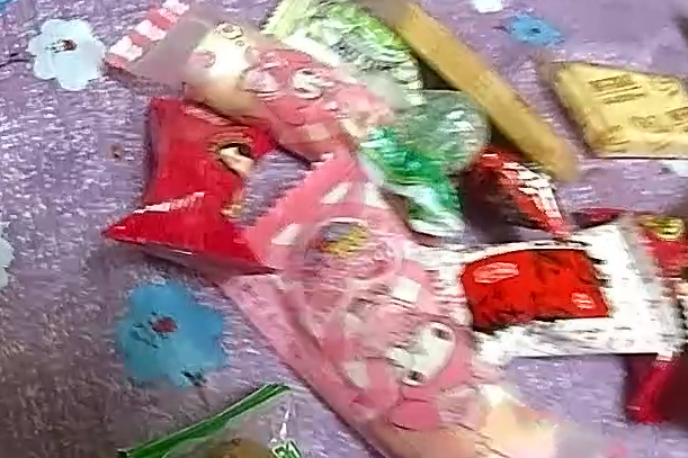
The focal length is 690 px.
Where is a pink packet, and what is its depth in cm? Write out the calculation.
Pixel: (362, 310)
Edge pixels: (350, 424), (469, 318)
Apparent size = sqrt((469 - 350)^2 + (424 - 318)^2) = 159 px
True size ≈ 3.3 cm
Depth = focal length * true size / apparent size = 690 * 3.3 / 159 = 14.3 cm
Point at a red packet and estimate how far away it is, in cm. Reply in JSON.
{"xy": [205, 158], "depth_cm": 14.9}
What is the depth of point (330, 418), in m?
0.15
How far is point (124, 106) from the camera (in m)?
0.17
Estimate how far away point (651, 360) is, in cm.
15.9
